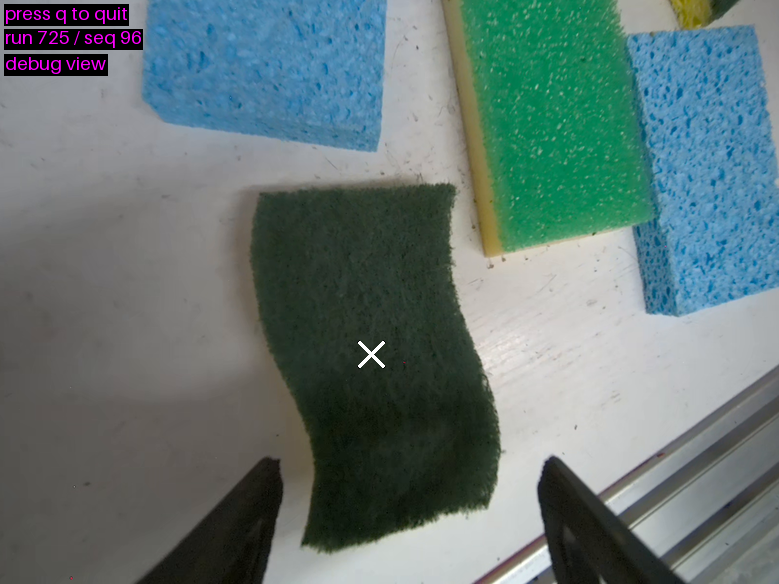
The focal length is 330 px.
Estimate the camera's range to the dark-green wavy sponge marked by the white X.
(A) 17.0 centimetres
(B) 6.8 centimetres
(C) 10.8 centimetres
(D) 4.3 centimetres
C
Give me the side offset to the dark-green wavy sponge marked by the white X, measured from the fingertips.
left 1.0 centimetres
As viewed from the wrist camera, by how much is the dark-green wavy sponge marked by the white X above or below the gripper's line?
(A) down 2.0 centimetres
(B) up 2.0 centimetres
B
